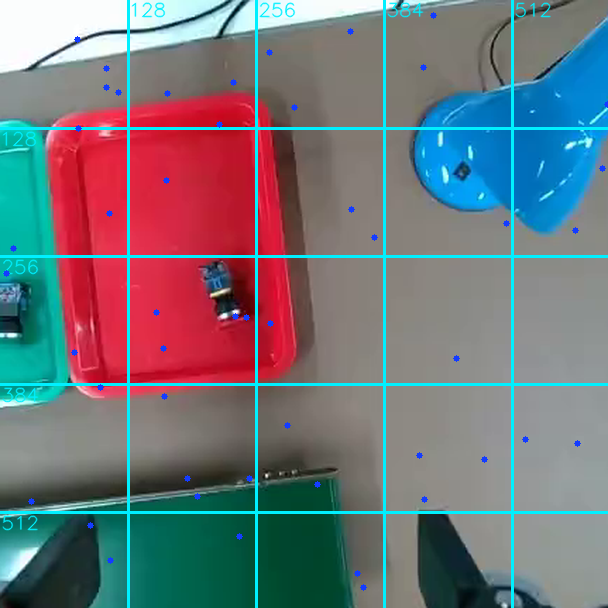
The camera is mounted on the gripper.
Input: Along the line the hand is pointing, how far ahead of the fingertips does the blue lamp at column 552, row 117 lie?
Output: 20.3 cm
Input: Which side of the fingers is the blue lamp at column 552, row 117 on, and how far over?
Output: right by 17.0 cm
